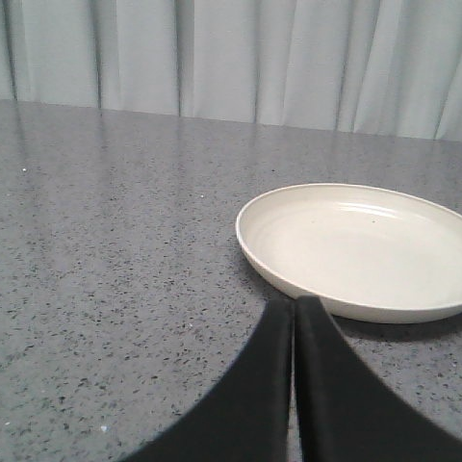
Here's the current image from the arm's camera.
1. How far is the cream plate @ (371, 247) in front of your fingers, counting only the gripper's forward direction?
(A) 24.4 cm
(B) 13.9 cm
(A) 24.4 cm
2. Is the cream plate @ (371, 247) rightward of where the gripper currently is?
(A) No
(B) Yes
(B) Yes
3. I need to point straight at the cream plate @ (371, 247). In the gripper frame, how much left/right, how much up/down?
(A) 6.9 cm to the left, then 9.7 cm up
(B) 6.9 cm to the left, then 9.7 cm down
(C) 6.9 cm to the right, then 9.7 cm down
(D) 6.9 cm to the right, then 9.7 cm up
(C) 6.9 cm to the right, then 9.7 cm down
